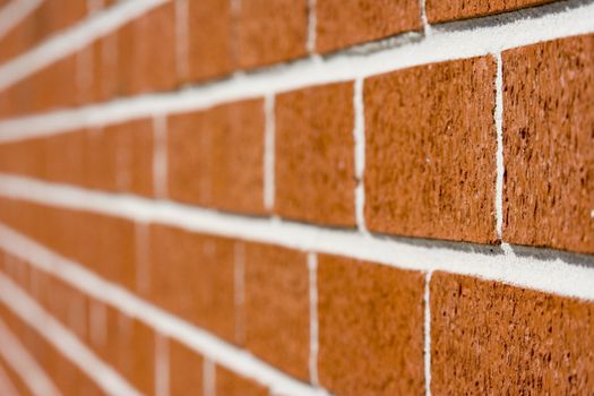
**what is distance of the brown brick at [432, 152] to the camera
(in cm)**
44.2 cm.

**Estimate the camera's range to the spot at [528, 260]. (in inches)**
16.0 in.

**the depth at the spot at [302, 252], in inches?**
21.1 in.

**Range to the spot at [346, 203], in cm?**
49.9 cm.

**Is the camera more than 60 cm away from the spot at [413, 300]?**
No.

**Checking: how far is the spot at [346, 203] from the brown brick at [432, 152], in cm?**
6.6 cm.

